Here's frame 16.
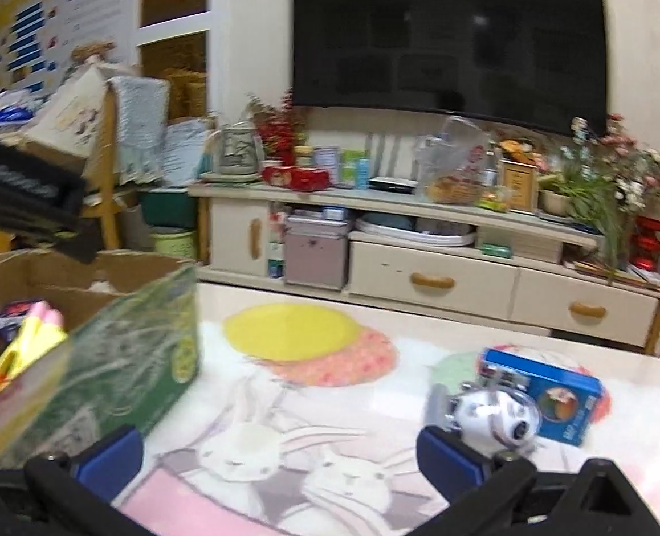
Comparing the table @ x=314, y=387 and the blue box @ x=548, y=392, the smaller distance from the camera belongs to the blue box.
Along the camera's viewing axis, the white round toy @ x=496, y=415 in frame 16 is 0.24 metres out.
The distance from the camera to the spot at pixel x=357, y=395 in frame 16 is 0.32 metres.
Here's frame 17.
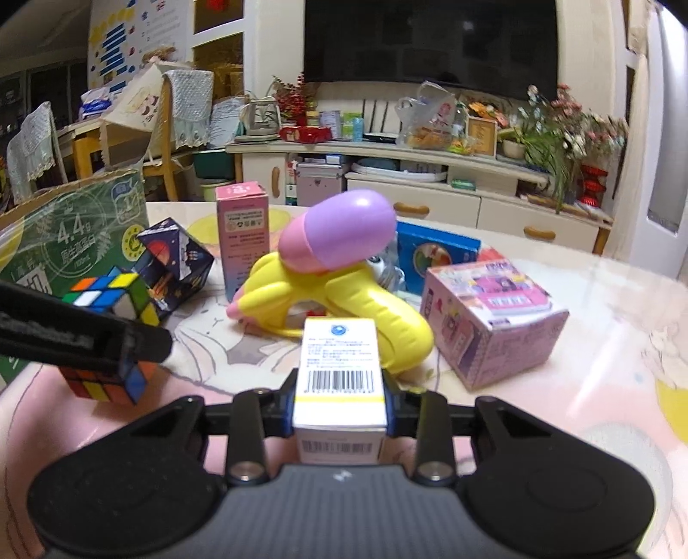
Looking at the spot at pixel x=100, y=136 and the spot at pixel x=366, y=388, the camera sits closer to the spot at pixel x=366, y=388.
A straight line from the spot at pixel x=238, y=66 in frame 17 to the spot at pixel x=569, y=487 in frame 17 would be 1.98 metres long.
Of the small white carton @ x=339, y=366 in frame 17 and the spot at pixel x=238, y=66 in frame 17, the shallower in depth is the small white carton @ x=339, y=366 in frame 17.
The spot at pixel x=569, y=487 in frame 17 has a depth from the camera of 0.04 metres.
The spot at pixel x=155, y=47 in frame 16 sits 1.64 metres from the camera.
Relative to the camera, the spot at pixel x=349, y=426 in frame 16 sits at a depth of 0.29 metres.
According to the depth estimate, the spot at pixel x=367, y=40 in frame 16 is 1.39 metres from the camera.
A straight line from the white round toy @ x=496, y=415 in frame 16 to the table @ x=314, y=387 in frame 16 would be 0.15 metres long.
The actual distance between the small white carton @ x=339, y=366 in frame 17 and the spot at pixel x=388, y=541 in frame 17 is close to 0.07 metres.
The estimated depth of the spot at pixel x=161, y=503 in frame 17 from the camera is 0.04 metres.
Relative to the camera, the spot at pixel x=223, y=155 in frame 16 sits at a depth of 1.53 metres.
